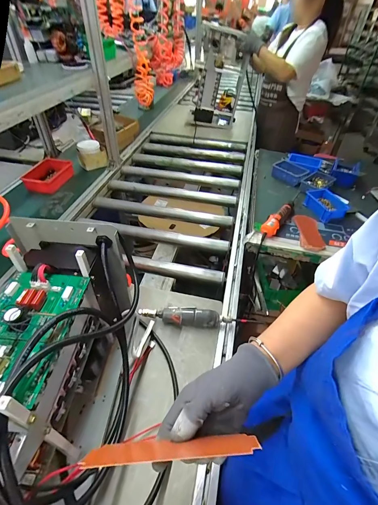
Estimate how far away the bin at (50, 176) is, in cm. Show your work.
Opposite edges: (29, 191), (68, 160)
Real size ≈ 21.8 cm
Size in the image = √((68 − 29)² + (191 − 160)²) = 50 px
Focal length ≈ 260 px
Distance from the camera = focal length × real size / size in the image = 260 × 21.8 / 50 = 113.4 cm
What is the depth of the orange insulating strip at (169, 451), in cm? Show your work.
Opposite edges: (84, 457), (260, 444)
Real size ≈ 18.4 cm
Size in the image = √((260 − 84)² + (457 − 444)²) = 176 px
Distance from the camera = focal length × real size / size in the image = 260 × 18.4 / 176 = 27.2 cm
